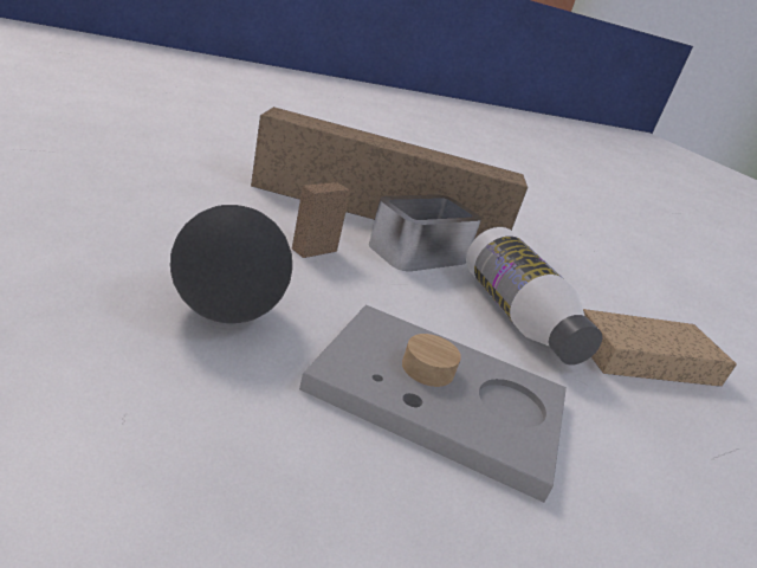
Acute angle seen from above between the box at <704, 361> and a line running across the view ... 8 degrees
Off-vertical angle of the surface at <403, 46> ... 0 degrees
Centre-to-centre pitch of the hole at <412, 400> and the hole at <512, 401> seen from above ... 5.8 centimeters
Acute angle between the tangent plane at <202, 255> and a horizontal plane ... 61 degrees
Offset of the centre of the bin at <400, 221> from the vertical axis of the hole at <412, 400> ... 20.4 centimeters
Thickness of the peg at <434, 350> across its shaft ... 3.0 centimeters
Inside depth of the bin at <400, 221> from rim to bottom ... 3.3 centimeters
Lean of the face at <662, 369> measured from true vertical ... 0 degrees
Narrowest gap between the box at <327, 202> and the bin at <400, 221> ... 3.3 centimeters
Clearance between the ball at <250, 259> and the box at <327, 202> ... 6.2 centimeters
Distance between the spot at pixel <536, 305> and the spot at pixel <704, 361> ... 12.4 centimeters
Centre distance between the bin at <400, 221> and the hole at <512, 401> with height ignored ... 19.3 centimeters
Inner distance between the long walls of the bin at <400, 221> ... 3.7 centimeters
